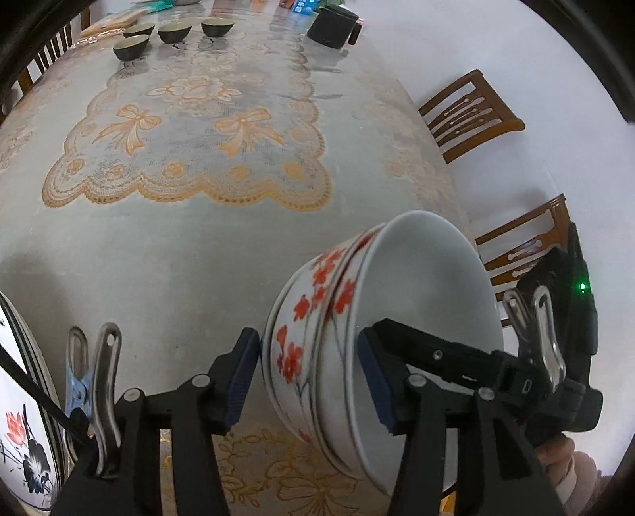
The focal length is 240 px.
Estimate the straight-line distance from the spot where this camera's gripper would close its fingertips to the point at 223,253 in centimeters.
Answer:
9.0

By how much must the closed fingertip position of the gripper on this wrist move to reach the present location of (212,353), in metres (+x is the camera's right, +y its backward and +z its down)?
(-0.065, -0.021, 0.022)

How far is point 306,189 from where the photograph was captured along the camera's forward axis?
0.219 metres

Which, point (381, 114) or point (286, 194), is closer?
point (286, 194)

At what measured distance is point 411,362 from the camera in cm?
11.0

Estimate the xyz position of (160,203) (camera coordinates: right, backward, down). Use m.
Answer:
(-0.118, -0.163, -0.055)

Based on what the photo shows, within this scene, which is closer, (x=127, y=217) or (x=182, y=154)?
(x=127, y=217)

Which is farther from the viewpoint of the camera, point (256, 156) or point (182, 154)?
point (256, 156)

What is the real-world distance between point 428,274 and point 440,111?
1.222 m

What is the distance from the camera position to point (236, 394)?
3.01 inches

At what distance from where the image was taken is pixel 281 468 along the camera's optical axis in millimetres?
141

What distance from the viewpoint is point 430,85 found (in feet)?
2.861

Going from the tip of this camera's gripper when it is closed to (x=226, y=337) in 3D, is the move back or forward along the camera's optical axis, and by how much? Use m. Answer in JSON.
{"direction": "forward", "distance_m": 0.028}

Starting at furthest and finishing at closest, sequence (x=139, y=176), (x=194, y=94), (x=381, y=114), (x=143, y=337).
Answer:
(x=381, y=114) > (x=194, y=94) > (x=139, y=176) > (x=143, y=337)

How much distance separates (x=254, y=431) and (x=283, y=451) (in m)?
0.029

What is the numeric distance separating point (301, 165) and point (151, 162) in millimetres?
145

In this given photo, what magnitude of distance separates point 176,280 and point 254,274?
0.058 metres

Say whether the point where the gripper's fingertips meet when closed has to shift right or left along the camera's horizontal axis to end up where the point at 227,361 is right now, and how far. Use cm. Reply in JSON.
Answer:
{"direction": "left", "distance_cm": 3.1}

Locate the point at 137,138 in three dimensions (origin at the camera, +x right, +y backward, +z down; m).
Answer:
(-0.165, -0.167, -0.129)

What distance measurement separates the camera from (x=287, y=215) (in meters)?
0.204

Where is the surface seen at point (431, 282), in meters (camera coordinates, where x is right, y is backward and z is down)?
(0.077, -0.138, 0.007)

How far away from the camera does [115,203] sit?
0.147 meters

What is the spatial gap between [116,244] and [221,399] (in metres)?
0.151

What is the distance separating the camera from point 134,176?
0.159 meters

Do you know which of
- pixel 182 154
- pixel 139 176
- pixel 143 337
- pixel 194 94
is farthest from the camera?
pixel 194 94

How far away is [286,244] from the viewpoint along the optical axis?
196 millimetres

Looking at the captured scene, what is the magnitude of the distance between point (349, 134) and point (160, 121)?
0.741 feet
